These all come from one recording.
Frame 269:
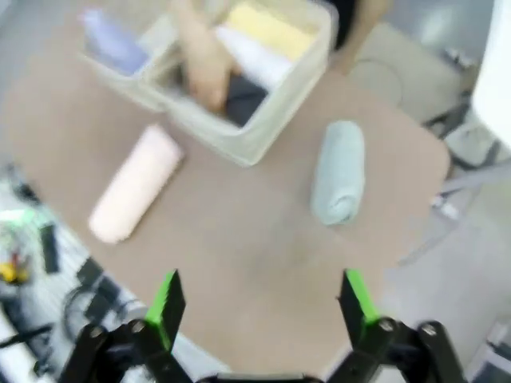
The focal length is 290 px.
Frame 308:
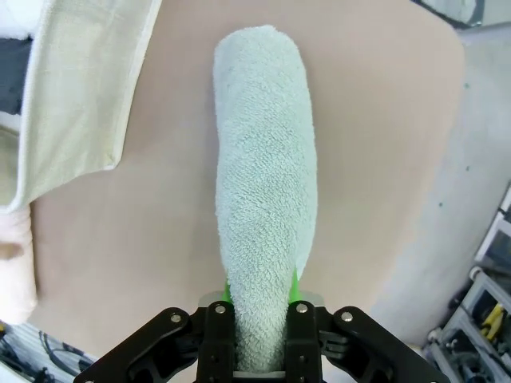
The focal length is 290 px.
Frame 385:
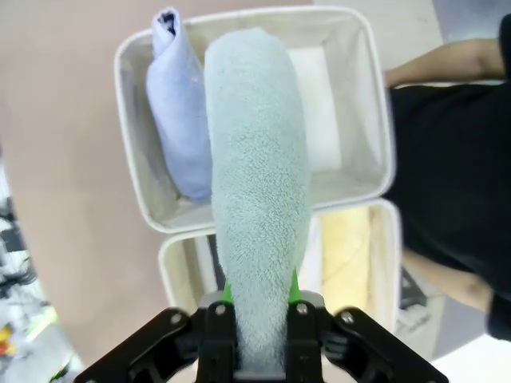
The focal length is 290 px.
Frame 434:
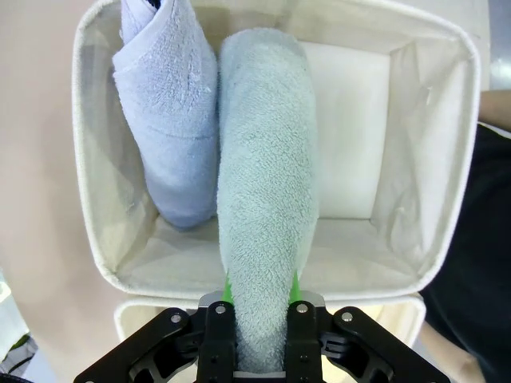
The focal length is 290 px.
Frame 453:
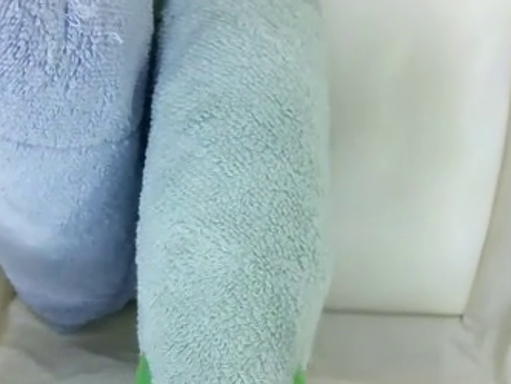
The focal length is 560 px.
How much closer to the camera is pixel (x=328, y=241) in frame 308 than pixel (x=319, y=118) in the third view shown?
111 mm
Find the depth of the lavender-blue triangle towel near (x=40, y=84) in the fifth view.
Roughly 128 mm
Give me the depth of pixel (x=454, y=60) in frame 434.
Roughly 167 mm
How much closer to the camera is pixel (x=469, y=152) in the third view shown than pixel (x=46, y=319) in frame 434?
101 mm
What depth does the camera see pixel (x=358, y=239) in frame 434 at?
Roughly 296 mm
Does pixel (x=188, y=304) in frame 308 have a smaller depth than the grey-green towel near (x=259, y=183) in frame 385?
Nope
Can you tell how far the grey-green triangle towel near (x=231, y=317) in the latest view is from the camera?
Roughly 115 mm
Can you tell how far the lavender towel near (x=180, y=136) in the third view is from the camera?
Roughly 309 mm
